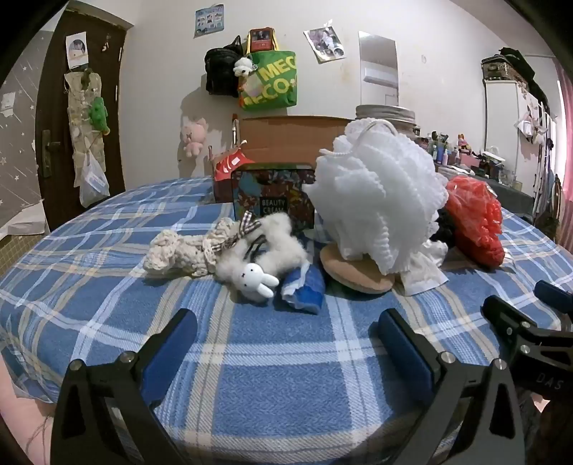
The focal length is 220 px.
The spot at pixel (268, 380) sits 82 mm from the camera.
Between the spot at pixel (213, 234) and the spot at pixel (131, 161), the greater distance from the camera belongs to the spot at pixel (131, 161).
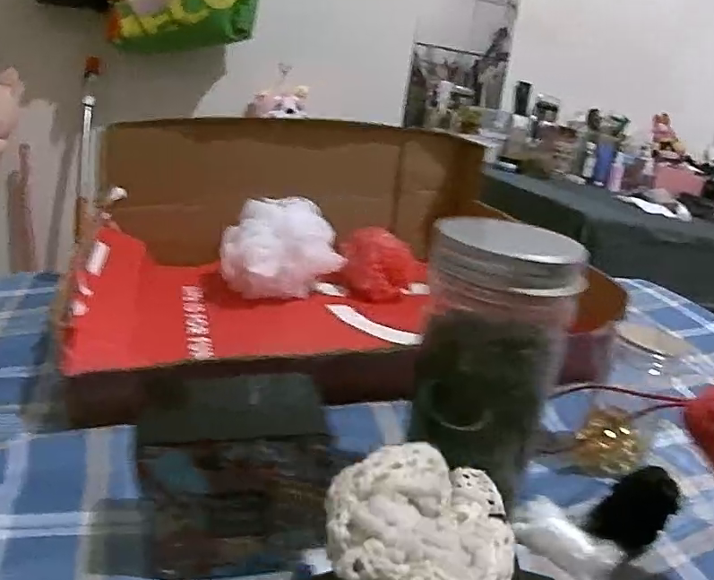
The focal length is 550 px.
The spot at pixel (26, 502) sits 202 mm from the camera.
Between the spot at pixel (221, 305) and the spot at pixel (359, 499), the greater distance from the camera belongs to the spot at pixel (221, 305).
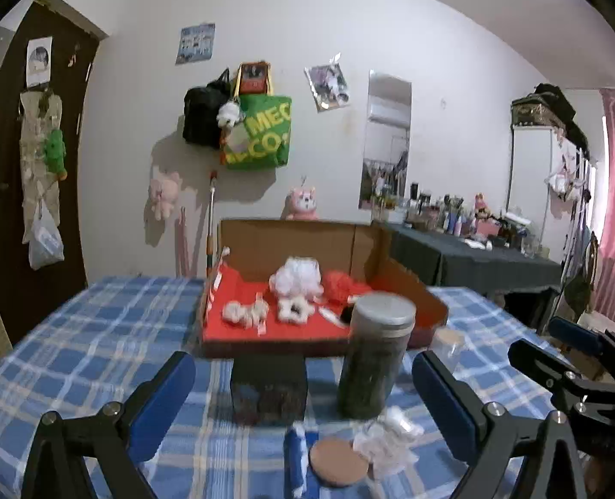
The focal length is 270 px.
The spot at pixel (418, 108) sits 1397 mm from the camera.
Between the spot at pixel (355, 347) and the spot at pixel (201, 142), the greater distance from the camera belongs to the spot at pixel (201, 142).
